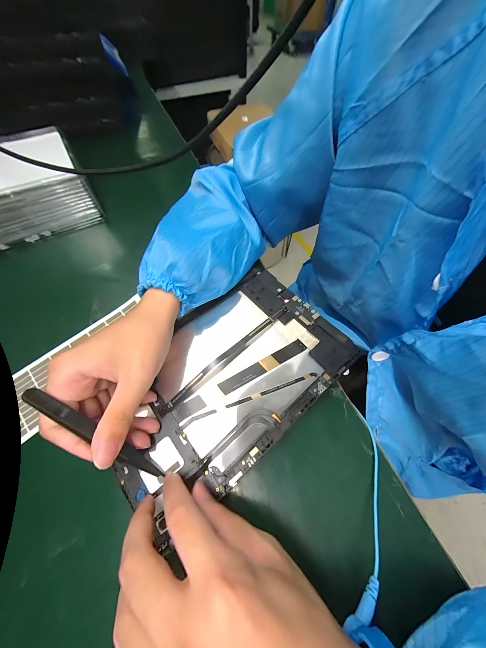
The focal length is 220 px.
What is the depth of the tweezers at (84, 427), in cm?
15.7
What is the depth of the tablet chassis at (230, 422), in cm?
21.9
